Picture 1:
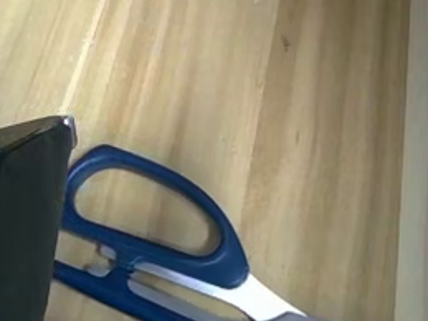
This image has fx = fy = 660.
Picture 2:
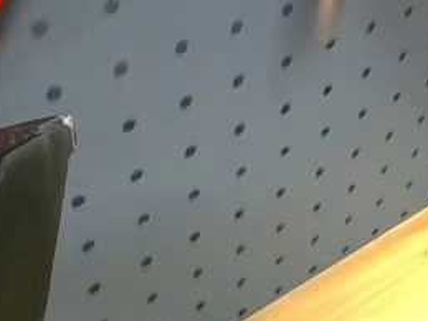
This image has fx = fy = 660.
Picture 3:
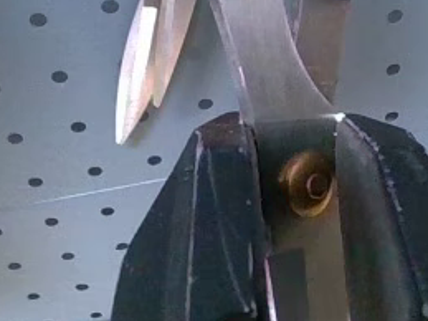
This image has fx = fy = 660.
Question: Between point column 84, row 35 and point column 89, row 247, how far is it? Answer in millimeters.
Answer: 116

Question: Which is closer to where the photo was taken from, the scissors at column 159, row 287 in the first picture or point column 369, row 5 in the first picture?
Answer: scissors at column 159, row 287 in the first picture

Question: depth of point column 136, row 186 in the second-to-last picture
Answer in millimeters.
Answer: 260

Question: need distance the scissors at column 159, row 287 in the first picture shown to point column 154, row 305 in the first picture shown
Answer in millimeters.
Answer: 8

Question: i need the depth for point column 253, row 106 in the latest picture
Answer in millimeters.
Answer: 98

